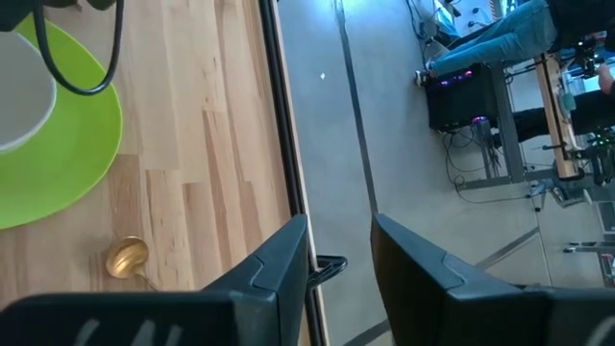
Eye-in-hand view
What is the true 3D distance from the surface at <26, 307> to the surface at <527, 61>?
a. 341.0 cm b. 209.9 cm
a. 341.0 cm
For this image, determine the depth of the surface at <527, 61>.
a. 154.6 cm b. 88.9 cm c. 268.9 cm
c. 268.9 cm
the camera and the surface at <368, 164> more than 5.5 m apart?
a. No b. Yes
a. No
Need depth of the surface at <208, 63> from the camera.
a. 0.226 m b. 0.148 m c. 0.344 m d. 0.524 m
d. 0.524 m
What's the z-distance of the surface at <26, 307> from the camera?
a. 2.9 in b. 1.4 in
b. 1.4 in
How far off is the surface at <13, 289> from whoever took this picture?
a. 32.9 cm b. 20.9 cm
a. 32.9 cm
